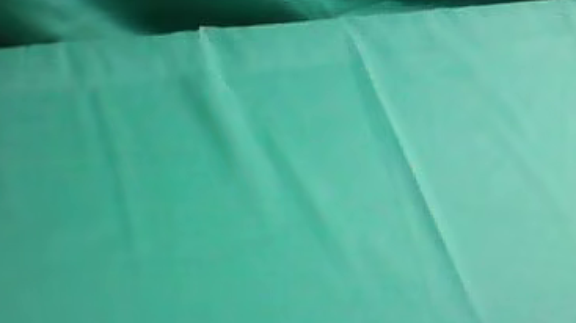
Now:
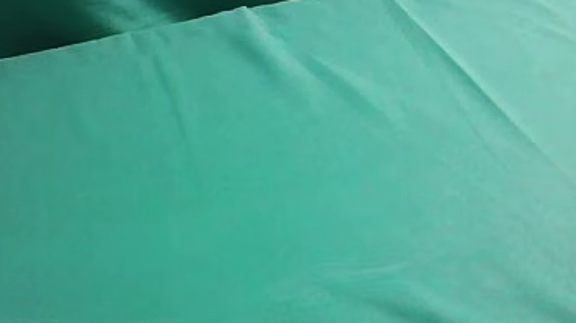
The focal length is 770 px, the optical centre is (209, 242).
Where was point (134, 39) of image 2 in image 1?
[70, 59]
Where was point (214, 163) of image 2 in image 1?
[163, 289]
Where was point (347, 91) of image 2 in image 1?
[306, 197]
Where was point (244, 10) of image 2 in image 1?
[200, 35]
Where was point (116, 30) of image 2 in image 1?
[51, 36]
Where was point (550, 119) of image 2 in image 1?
[497, 279]
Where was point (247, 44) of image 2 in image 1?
[201, 95]
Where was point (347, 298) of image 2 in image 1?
out of view
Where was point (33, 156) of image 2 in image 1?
out of view
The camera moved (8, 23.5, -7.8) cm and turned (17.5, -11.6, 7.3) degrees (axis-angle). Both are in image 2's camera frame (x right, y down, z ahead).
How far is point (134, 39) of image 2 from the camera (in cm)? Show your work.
In image 1: (70, 59)
Lens distortion: small
Corrected for the turn = (70, 59) rotated by (-17.5, 11.6, -7.3) degrees = (223, 307)
Shift in y = 307 - 39 = 268 px
Pixels from centre = 307 - 242 = 65 px
Depth = (focal length · move down - pixels from centre · move ahead) / shift = (770 · 23.5 - 65 · (-7.8)) / 268 = (18095 - (-507)) / 268 = 18602 / 268 = 69.4 cm
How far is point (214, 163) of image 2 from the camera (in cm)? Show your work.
In image 1: (163, 289)
Lens distortion: small
Corrected for the turn = (163, 289) rotated by (-17.5, 11.6, -7.3) degrees = (346, 535)
Shift in y = 535 - 163 = 372 px
Pixels from centre = 535 - 242 = 293 px
Depth = (focal length · move down - pixels from centre · move ahead) / shift = (770 · 23.5 - 293 · (-7.8)) / 372 = (18095 - (-2285.4)) / 372 = 20380.4 / 372 = 54.8 cm
